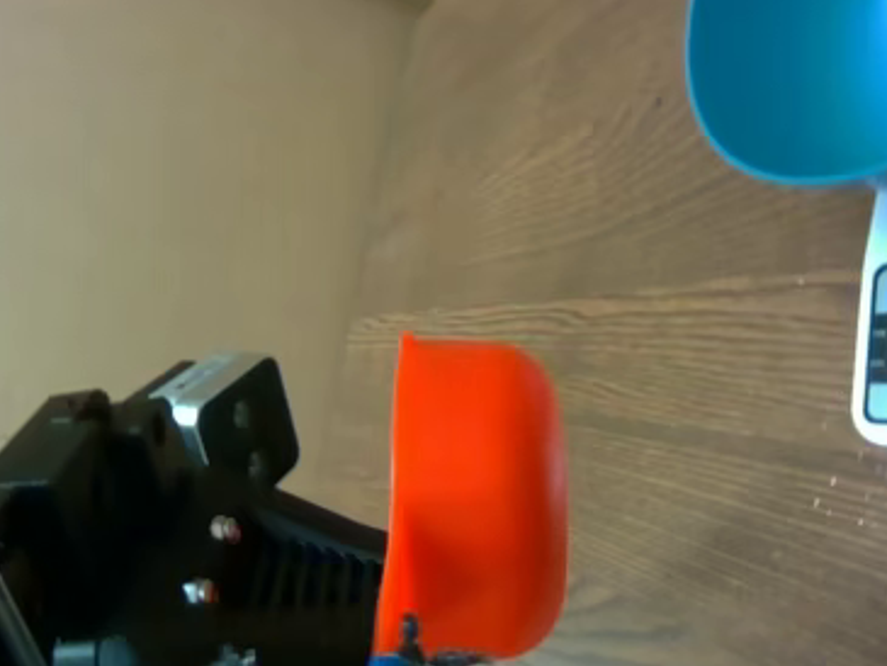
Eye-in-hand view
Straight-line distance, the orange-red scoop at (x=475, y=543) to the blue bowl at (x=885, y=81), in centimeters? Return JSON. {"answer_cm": 24.2}
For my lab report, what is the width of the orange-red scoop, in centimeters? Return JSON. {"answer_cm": 3.3}
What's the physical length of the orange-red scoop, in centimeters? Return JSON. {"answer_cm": 5.8}
